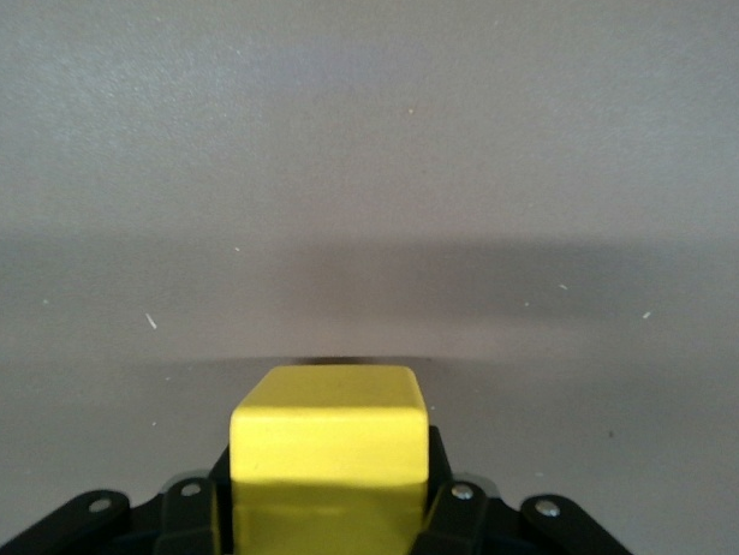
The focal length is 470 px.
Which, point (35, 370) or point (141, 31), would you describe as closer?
point (141, 31)

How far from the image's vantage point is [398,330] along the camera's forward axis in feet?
0.587

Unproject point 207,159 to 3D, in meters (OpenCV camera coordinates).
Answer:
(-0.057, -0.041, 0.163)

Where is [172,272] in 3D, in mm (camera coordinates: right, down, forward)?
(-73, -2, 171)

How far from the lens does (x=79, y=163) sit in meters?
0.162

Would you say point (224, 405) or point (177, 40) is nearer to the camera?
point (177, 40)

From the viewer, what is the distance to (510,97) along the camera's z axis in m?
0.162

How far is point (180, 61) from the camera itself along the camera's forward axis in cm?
15.6

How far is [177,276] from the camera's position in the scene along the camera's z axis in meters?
0.172

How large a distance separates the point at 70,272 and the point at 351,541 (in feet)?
0.447

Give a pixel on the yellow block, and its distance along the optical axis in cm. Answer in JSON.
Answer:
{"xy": [325, 434], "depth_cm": 12.0}

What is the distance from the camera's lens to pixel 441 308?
0.177 metres

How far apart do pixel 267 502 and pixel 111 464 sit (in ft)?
0.346

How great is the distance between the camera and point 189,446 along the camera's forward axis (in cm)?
18.7

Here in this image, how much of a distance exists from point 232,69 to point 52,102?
63 mm

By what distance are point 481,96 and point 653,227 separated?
8.2 cm

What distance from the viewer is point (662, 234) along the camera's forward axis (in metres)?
0.174
